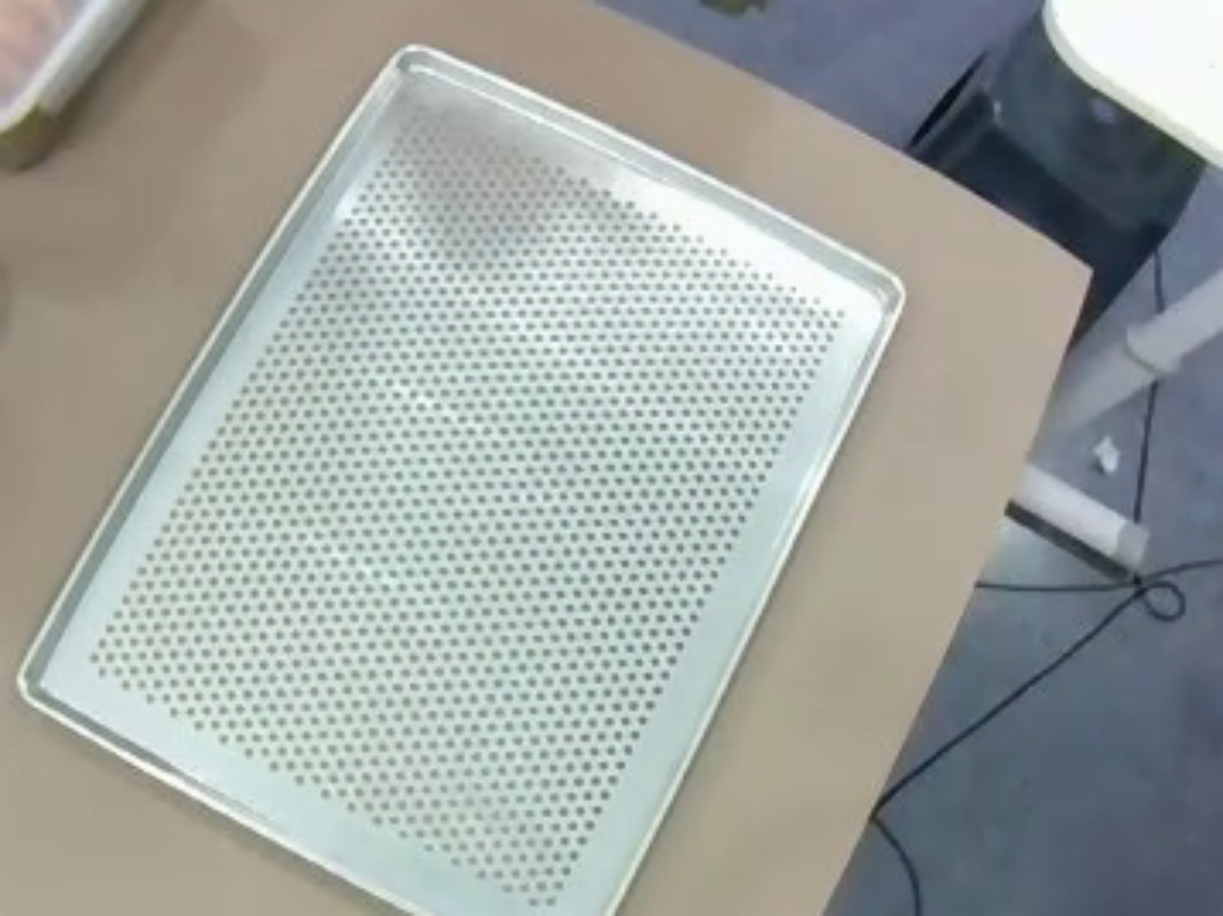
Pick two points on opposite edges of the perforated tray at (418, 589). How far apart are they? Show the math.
True size ≈ 30.9 cm
Edges: (200, 360), (743, 641)
Apparent size = √((743 - 200)² + (641 - 360)²) = 611 px
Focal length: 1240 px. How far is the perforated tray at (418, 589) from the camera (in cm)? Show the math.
Depth = focal length · true size / apparent size = 1240 · 30.9 / 611 = 62.7 cm
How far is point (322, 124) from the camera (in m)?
0.64
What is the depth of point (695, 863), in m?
0.59
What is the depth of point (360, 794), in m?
0.58
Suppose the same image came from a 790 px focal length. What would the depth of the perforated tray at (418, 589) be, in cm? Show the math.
Depth = focal length · true size / apparent size = 790 · 30.9 / 611 = 40.0 cm
